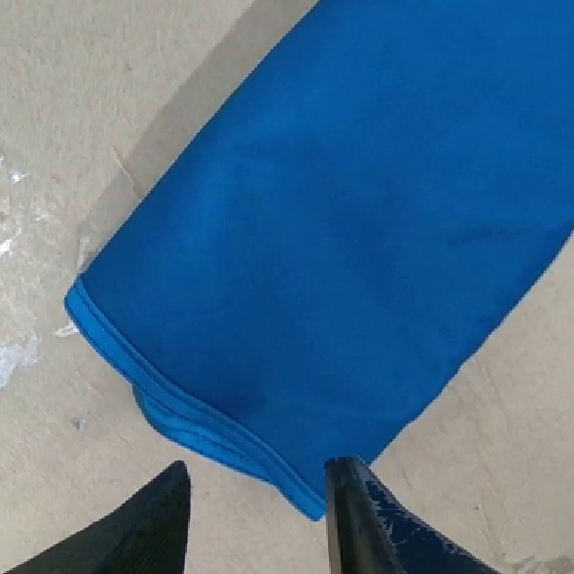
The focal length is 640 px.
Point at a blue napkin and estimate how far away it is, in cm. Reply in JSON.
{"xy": [350, 226], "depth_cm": 16.8}
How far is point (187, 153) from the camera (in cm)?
16.0
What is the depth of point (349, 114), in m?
0.154
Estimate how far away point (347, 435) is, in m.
0.197
